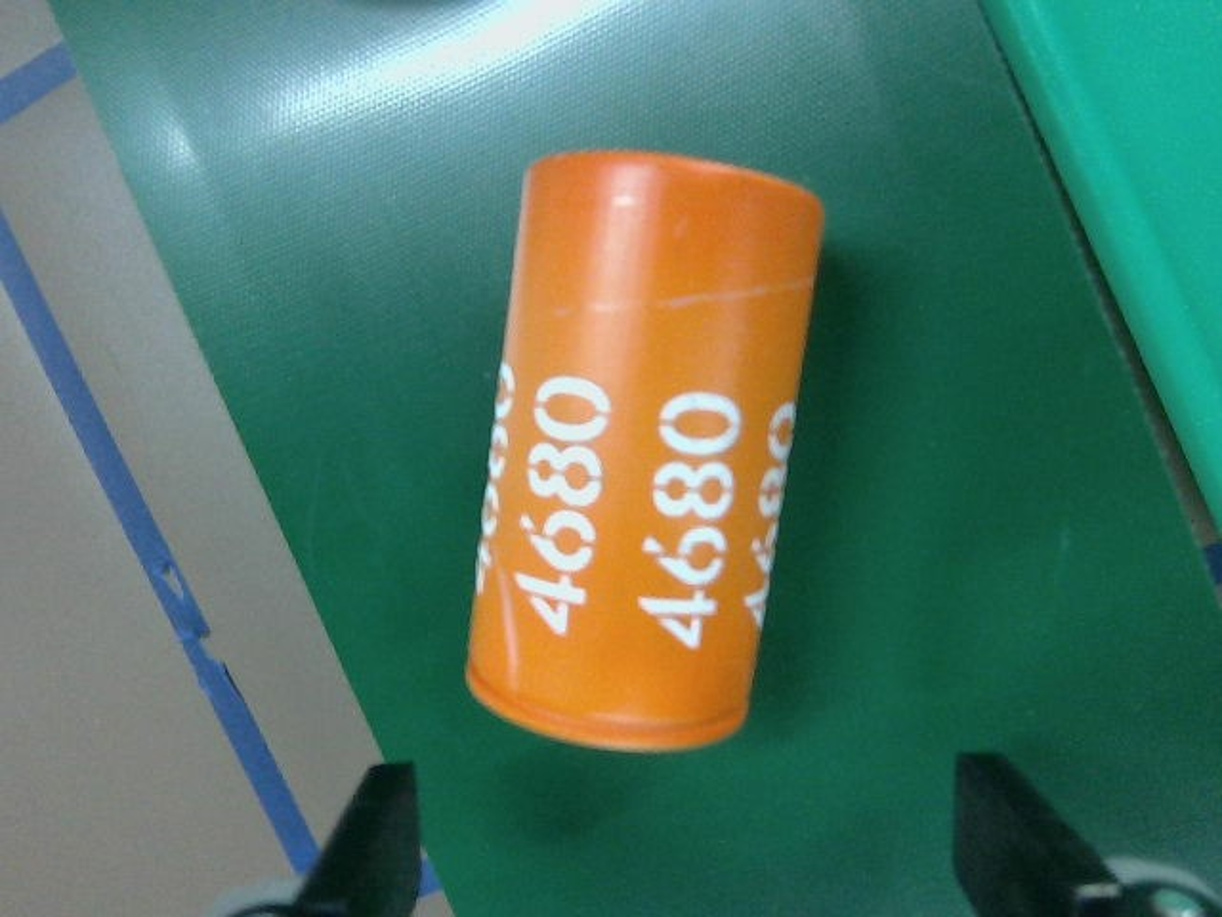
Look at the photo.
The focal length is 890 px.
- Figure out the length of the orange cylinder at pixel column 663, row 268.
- 7.7 centimetres
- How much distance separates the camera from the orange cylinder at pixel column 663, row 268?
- 11.4 centimetres
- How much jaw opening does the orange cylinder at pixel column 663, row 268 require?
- 4.2 centimetres
